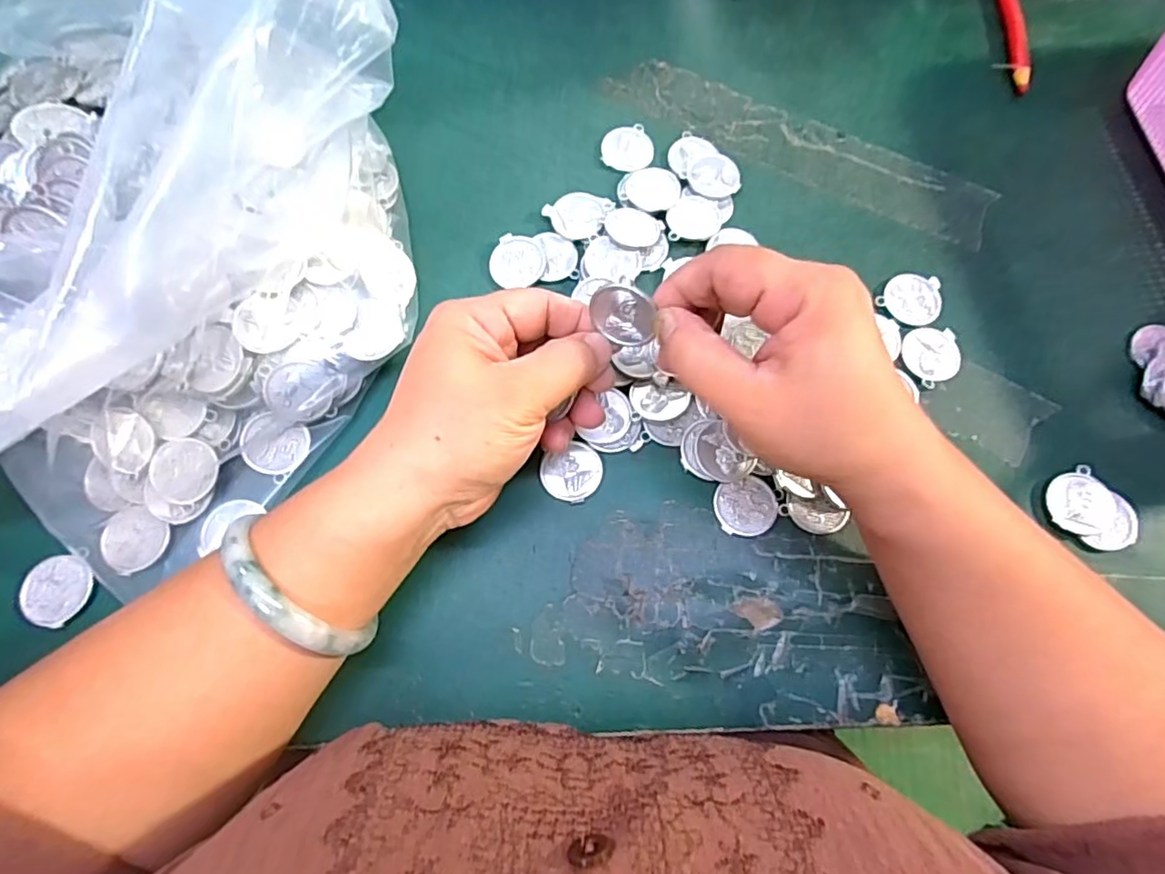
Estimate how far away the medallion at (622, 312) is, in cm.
24.8
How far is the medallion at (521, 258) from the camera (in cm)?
32.6
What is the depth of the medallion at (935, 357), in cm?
31.5
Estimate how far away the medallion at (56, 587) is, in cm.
26.7
